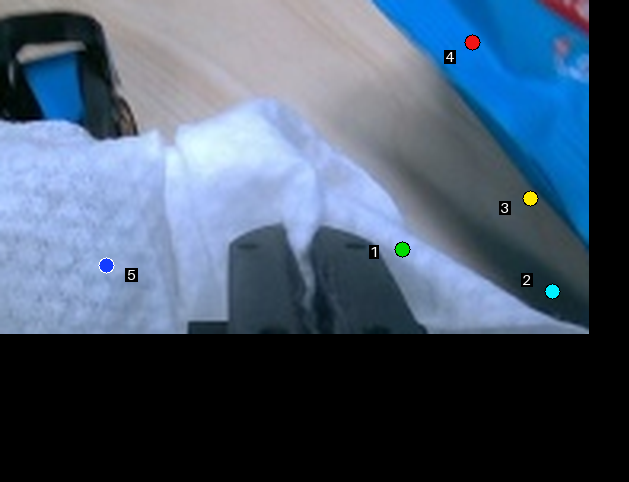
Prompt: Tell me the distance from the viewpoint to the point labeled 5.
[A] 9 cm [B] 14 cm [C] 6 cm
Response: [A] 9 cm

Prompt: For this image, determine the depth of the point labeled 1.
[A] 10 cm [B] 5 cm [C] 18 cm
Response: [A] 10 cm

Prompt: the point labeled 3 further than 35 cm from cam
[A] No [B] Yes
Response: [A] No

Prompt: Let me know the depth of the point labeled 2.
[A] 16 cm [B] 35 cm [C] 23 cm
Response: [A] 16 cm

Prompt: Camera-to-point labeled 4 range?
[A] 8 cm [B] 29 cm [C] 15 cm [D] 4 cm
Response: [C] 15 cm

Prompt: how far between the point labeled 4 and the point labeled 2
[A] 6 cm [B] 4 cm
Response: [A] 6 cm

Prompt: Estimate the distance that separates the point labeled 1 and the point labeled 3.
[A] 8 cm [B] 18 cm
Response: [A] 8 cm

